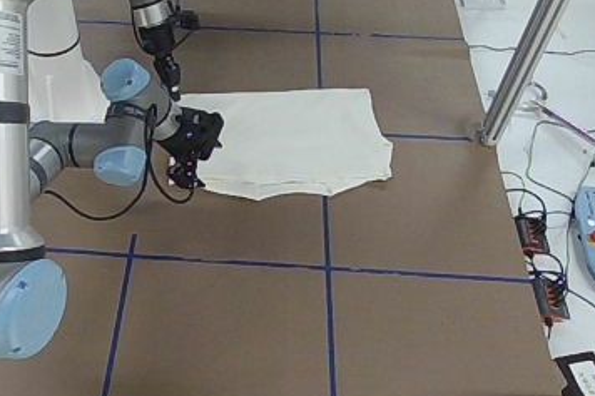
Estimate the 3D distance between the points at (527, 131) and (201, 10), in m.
0.95
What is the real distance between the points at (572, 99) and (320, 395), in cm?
122.8
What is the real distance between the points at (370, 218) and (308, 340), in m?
0.34
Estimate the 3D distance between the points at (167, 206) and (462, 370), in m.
0.67
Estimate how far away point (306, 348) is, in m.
1.13
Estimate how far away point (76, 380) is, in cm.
109.1
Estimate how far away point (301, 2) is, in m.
1.78
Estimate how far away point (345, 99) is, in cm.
148.9
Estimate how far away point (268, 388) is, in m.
1.08
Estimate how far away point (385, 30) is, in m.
1.70
